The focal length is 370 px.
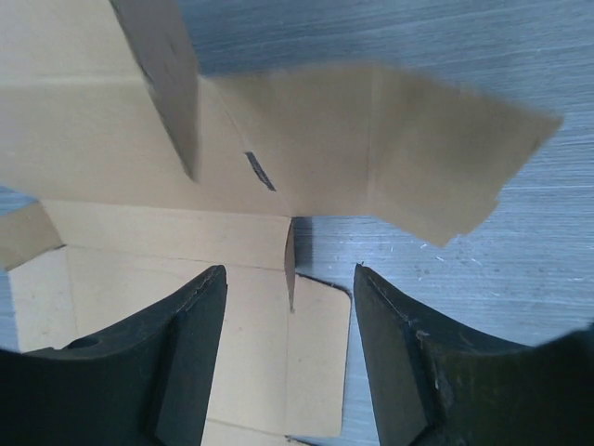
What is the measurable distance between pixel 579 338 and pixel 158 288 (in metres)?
0.389

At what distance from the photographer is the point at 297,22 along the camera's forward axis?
0.296 meters

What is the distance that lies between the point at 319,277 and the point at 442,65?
0.199 m

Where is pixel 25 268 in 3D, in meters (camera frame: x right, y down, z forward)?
(-0.316, 0.049, 0.427)

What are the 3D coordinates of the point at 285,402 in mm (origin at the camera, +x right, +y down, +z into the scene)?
(-7, 178, 369)

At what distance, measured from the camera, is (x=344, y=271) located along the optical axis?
326 mm

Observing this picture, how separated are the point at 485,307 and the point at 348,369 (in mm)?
134

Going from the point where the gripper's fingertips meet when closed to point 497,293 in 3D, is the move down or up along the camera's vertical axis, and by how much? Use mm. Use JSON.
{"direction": "down", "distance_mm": 36}

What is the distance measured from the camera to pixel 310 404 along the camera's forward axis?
361 mm

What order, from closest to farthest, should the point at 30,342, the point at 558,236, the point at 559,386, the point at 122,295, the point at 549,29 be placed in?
the point at 559,386, the point at 549,29, the point at 558,236, the point at 122,295, the point at 30,342

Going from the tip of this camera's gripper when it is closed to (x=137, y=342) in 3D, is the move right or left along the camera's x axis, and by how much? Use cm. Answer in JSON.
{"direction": "left", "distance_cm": 2.9}

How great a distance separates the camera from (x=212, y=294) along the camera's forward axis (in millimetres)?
125

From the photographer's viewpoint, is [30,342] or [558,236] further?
[30,342]

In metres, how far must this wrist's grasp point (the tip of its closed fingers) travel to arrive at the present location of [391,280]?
0.192

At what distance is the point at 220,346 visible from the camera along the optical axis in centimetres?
37.5

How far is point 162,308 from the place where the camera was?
0.321ft

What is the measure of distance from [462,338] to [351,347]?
0.280 meters

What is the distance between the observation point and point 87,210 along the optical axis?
0.377 m

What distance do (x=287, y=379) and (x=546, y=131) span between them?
0.309 metres

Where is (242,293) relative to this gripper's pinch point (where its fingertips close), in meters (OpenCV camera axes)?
(-0.046, 0.046, 0.207)

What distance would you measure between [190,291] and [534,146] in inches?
10.76

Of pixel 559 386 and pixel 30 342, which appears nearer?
pixel 559 386

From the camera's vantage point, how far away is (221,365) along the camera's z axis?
1.249 feet

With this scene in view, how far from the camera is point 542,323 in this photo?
0.291m

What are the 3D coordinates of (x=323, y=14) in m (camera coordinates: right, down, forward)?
(0.025, -0.170, 0.290)

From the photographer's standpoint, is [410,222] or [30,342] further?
[30,342]

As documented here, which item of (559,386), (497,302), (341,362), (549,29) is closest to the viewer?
(559,386)
